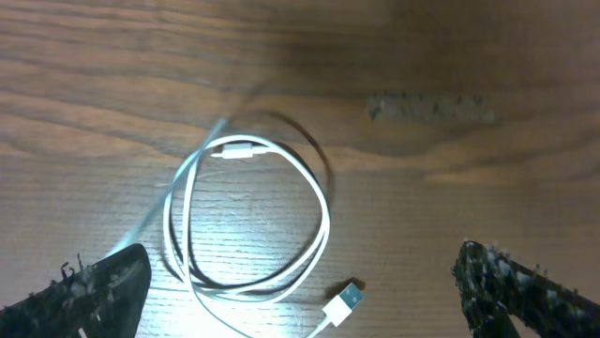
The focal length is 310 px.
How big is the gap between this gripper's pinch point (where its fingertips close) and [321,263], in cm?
10.9

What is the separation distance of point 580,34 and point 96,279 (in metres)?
0.28

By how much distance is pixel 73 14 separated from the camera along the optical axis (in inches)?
6.87

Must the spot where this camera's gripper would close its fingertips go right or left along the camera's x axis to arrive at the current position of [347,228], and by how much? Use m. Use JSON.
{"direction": "right", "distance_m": 0.033}

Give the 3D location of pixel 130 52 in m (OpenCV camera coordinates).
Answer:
(-0.098, -0.068, 0.178)

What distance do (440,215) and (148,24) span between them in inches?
8.49

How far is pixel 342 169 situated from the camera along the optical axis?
0.19 metres

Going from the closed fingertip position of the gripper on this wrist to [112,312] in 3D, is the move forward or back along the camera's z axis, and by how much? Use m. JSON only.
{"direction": "back", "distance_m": 0.018}

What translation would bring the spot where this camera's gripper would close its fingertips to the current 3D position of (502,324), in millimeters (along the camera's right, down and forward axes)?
(55, 7, -14)

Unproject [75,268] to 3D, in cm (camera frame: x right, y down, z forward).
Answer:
(-14.2, 6.5, 19.2)

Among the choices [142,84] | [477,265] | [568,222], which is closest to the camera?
[477,265]

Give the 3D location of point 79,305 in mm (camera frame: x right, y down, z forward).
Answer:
(-47, 30, 65)

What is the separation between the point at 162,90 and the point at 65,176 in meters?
0.08

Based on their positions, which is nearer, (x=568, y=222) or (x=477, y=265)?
(x=477, y=265)

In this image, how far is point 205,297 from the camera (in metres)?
0.20

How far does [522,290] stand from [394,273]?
0.14 m

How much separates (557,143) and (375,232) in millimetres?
132

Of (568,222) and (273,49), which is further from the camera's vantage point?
(568,222)

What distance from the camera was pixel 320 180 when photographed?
0.632ft

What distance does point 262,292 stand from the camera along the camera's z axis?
20.0 cm

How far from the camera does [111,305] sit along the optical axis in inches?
2.98

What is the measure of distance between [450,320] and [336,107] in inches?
6.54

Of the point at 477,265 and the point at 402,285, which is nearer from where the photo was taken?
the point at 477,265

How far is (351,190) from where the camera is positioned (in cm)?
19.4

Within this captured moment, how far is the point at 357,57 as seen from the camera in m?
0.18

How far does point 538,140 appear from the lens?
0.20 m

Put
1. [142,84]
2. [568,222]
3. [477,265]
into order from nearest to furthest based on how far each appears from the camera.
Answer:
[477,265], [142,84], [568,222]
